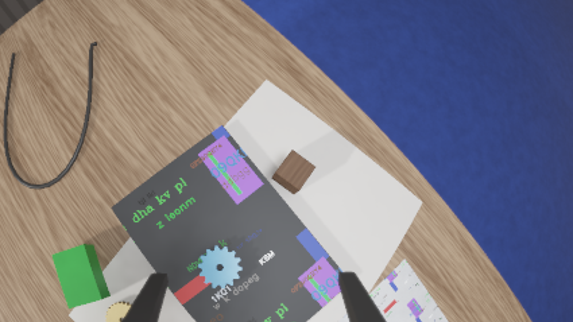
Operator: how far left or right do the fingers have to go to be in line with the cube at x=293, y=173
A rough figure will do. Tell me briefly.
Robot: Just about 0.05 m to the right.
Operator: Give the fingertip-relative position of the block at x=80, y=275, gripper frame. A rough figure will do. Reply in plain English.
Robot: Roughly 0.19 m to the left, 0.14 m down and 0.15 m forward.
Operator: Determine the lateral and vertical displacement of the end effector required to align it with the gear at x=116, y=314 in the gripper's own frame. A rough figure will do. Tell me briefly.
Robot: About 0.15 m to the left and 0.19 m down.
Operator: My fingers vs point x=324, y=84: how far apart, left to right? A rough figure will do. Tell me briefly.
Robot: 0.10 m to the right.
